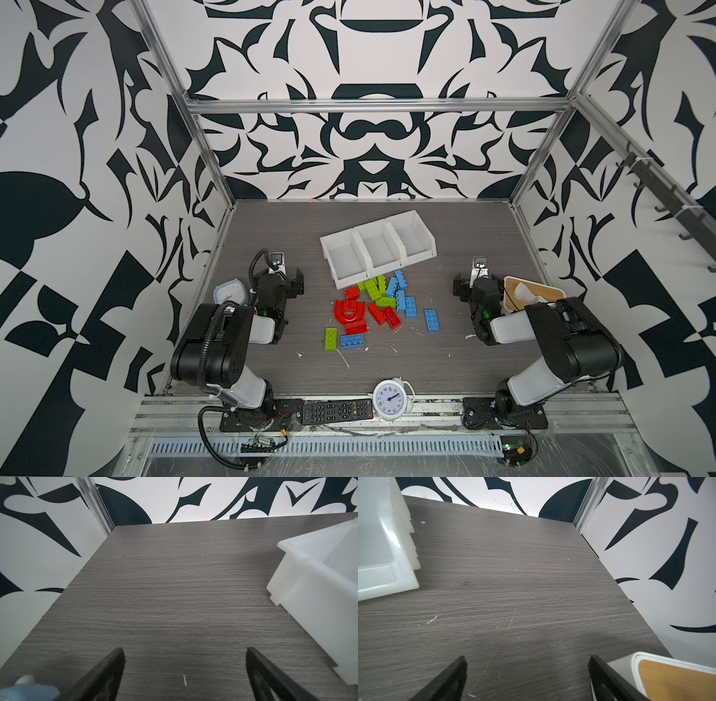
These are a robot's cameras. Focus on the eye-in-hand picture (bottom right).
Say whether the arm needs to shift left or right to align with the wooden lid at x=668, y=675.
Right

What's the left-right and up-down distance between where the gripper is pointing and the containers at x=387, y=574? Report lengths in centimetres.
14.1 centimeters to the left, 4.4 centimeters up

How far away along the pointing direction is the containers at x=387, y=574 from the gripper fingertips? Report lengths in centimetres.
About 5.9 centimeters

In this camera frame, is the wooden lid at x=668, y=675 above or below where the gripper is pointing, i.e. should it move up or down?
Down

